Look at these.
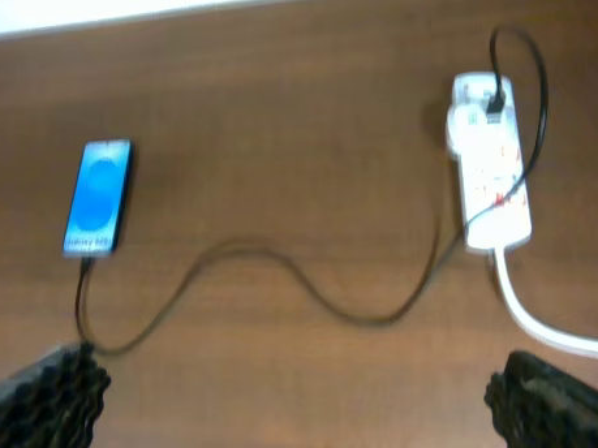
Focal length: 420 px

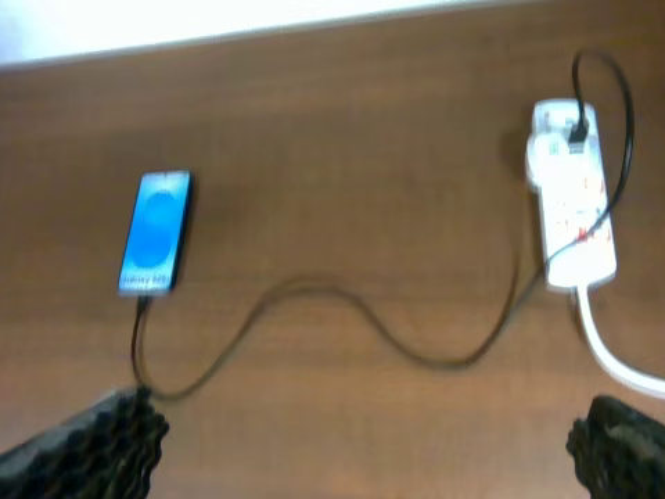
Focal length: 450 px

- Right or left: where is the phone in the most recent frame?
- left
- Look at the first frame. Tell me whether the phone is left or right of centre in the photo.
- left
